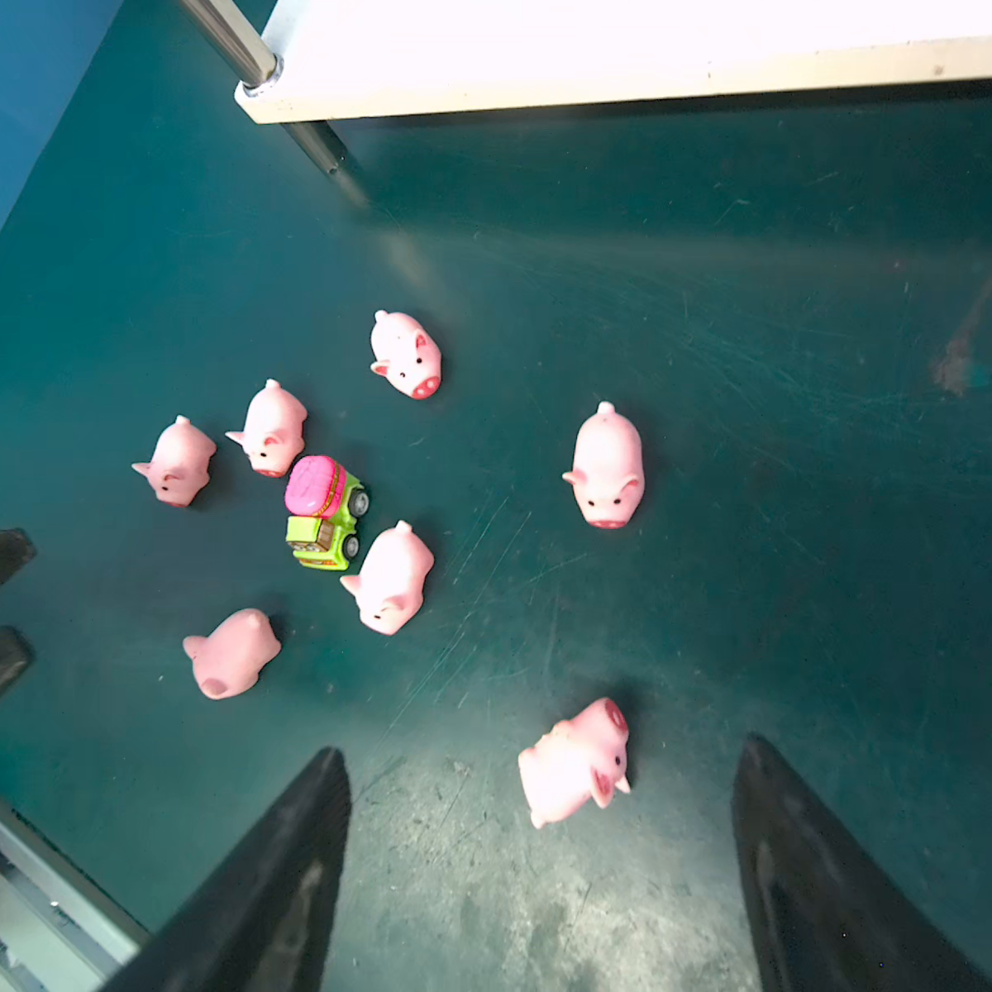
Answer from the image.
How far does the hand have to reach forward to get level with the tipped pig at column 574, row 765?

73 mm

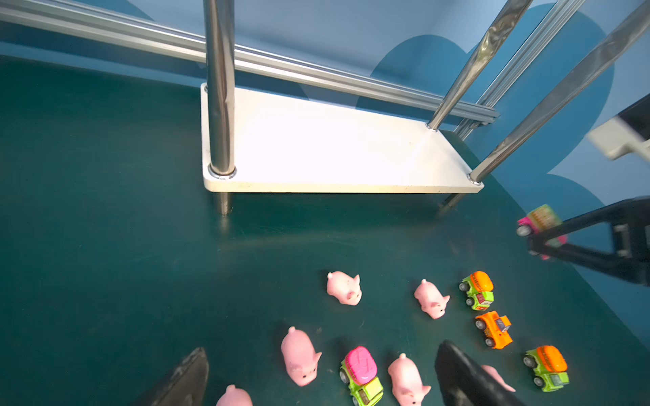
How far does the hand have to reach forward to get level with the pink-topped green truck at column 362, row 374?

74 mm

